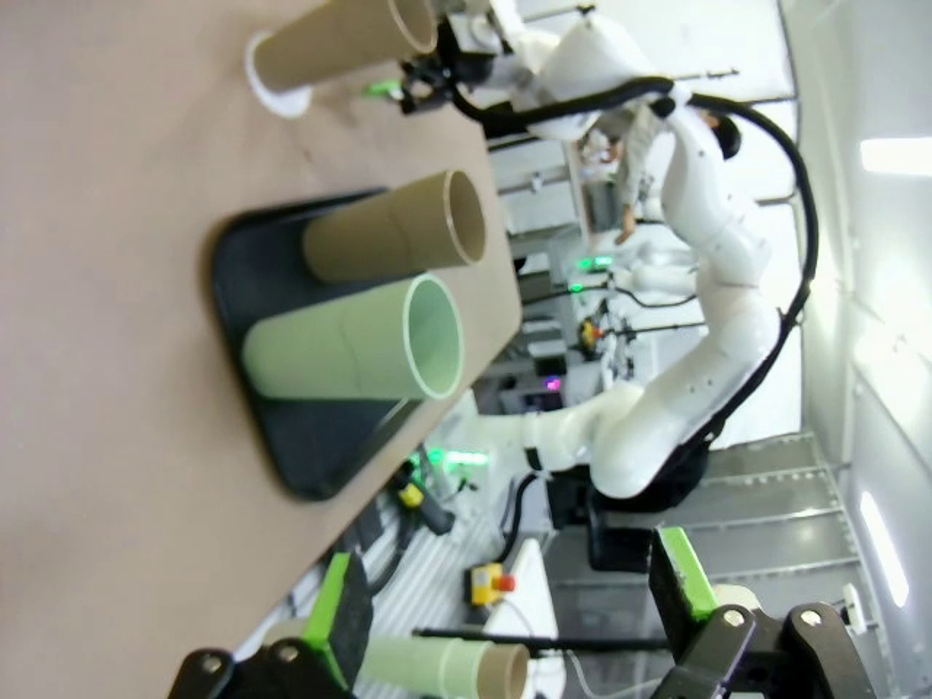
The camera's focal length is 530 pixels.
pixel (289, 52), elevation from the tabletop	47 mm
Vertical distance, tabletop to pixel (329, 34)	95 mm
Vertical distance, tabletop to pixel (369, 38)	129 mm
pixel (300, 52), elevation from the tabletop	59 mm
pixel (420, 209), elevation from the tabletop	138 mm
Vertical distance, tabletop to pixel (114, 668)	0 mm
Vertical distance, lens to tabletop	327 mm
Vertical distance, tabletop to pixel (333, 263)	35 mm
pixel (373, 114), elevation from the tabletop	0 mm
